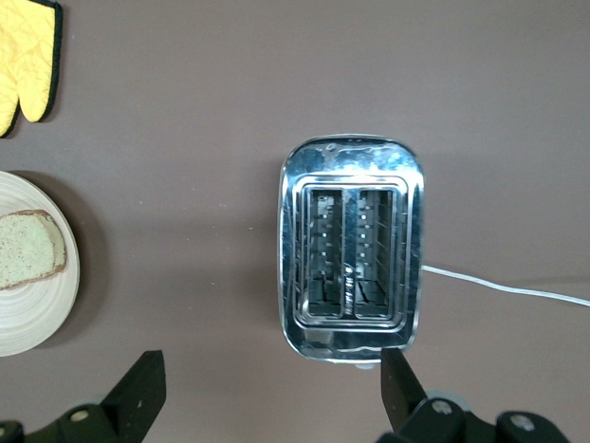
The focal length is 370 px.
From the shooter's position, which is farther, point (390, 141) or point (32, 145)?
point (32, 145)

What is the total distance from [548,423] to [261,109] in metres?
0.53

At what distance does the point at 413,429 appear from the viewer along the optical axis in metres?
0.10

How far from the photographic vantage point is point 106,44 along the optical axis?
566 millimetres

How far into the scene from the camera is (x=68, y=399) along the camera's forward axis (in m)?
0.64

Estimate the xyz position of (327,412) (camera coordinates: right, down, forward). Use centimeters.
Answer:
(5.4, 31.7, 60.5)

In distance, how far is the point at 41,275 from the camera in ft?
1.91

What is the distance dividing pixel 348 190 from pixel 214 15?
1.203ft

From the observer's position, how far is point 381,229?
17.52 inches

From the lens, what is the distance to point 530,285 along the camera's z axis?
0.56 meters

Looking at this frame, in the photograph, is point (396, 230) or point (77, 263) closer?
point (396, 230)

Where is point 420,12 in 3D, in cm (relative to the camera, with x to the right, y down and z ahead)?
(18.3, -30.4, 52.8)

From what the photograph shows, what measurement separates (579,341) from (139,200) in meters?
0.72

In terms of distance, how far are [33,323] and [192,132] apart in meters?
0.40

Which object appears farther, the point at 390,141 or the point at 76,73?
the point at 76,73

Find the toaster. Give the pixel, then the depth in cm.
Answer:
(353, 249), 39.5 cm

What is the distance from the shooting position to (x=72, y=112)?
58.1cm

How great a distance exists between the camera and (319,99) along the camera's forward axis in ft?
1.81
